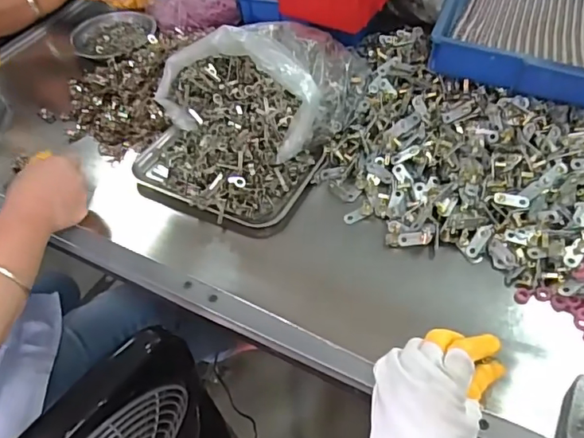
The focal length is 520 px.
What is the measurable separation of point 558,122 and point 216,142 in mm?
380

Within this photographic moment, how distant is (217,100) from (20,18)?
0.543m

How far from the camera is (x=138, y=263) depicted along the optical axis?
20.98 inches

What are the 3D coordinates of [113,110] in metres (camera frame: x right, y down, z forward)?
(-0.235, -0.143, 0.690)

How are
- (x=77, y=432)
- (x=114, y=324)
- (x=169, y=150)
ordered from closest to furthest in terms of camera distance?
(x=77, y=432)
(x=169, y=150)
(x=114, y=324)

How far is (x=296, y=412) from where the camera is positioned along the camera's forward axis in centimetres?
118.6

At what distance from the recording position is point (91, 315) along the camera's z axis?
0.713 m

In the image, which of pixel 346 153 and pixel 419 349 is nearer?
pixel 419 349

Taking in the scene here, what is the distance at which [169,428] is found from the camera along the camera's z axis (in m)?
0.606

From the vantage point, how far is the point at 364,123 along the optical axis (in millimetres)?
617

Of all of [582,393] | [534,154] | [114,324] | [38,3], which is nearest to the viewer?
[582,393]

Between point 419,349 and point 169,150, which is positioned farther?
point 169,150

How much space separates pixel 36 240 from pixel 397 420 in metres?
0.362

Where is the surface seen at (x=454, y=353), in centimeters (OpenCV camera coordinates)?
(12.2, 10.0, 39.3)

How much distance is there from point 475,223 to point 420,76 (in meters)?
0.217

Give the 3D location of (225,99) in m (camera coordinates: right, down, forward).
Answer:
(-0.087, -0.157, 0.687)

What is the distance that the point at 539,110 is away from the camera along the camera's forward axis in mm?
575

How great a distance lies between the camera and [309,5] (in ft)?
2.204

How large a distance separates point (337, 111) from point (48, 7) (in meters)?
0.567

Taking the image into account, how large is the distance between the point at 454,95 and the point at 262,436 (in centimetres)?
86.6

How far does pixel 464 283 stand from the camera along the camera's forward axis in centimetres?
49.8

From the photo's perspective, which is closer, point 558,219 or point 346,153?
point 558,219

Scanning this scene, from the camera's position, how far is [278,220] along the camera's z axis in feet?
1.862
